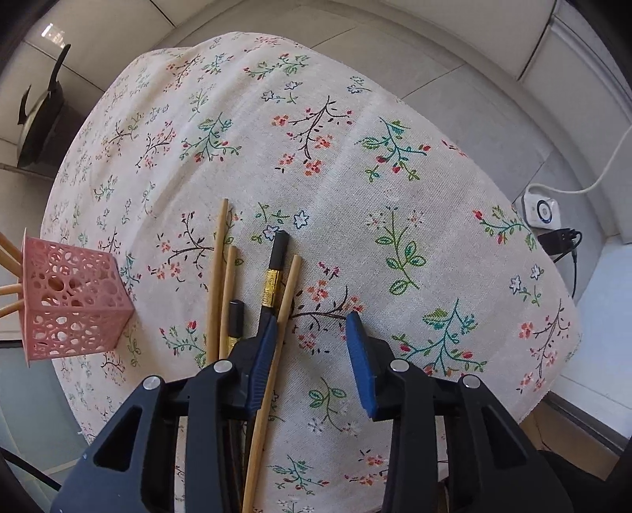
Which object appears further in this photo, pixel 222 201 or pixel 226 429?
pixel 222 201

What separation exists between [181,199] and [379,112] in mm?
146

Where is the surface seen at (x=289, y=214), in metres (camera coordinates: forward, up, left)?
(0.134, 0.026, 0.013)

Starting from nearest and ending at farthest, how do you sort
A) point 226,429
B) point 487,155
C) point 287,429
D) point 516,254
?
point 226,429
point 516,254
point 287,429
point 487,155

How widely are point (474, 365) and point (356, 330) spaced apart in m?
0.08

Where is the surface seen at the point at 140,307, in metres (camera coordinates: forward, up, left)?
(0.158, -0.038, 0.138)

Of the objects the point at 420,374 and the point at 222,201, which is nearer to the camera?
the point at 420,374

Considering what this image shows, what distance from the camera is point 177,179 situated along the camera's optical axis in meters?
0.16

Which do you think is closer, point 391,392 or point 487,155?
point 391,392

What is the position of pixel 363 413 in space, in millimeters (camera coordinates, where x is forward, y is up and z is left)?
(115, -85, -29)

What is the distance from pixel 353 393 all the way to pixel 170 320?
13.1 centimetres

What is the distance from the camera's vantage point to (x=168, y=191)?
6.15 inches

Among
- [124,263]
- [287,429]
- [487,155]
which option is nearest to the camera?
[287,429]

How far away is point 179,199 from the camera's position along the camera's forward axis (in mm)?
154

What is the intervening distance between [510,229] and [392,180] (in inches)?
3.02

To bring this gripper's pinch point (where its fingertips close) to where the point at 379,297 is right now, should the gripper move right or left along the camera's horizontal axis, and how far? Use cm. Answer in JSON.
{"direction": "right", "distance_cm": 3.3}

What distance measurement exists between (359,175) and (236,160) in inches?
3.18

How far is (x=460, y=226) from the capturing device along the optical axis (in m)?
0.11

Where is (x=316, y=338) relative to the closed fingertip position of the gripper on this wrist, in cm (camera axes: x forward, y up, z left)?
(-0.3, -0.5, -0.1)

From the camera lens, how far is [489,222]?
0.11m

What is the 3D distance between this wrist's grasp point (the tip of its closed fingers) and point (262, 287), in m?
0.04

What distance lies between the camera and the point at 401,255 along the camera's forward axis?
119mm

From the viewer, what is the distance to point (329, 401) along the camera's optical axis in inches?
4.74

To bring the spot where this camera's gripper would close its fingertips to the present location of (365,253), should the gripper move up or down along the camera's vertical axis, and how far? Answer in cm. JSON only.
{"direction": "up", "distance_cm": 4.0}

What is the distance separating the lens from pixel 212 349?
0.439ft

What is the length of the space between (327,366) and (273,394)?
0.127ft

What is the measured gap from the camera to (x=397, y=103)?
126 mm
